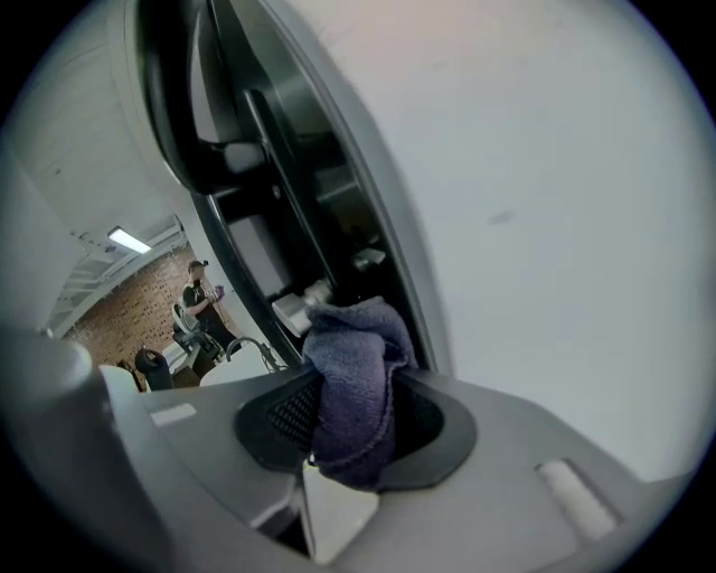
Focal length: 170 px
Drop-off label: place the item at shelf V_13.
Of the surface at (206, 226) and the surface at (416, 340), which sits deeper in the scene?
the surface at (206, 226)
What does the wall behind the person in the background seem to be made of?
Brick
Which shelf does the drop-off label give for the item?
The label gives shelf V_13.
How far does the blue-grey cloth near (351, 376) lie from the point of view of this shot?
80mm
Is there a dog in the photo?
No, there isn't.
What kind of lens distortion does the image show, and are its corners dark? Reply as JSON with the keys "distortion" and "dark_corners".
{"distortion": "fisheye", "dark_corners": true}
Between the surface at (375, 182) and the surface at (244, 288), which is nearer the lens?
the surface at (375, 182)
Q: distance between the blue-grey cloth near (351, 376) and the surface at (375, 182)?
90mm
